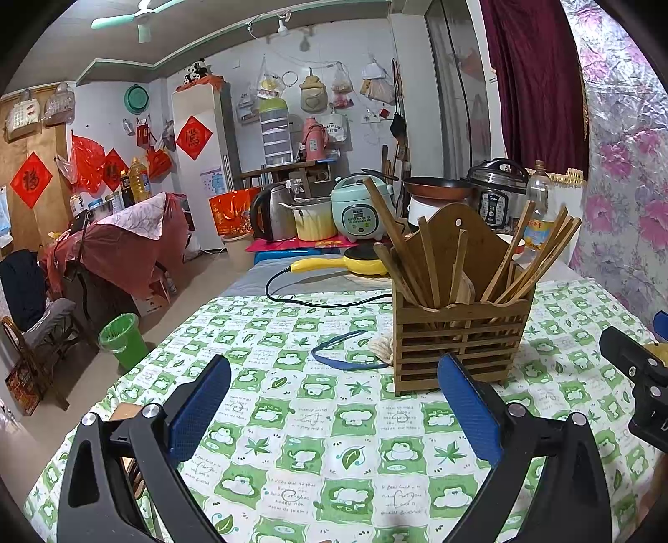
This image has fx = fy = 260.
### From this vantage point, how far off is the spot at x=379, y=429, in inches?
~8.9 in.

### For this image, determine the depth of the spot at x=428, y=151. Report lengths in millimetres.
~1869 mm.

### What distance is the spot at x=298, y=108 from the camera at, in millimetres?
~1927 mm.

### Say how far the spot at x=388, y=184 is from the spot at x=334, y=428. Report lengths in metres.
~0.767 m.

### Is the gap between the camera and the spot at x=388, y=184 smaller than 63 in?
Yes.

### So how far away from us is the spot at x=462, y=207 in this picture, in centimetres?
~23.0 cm.

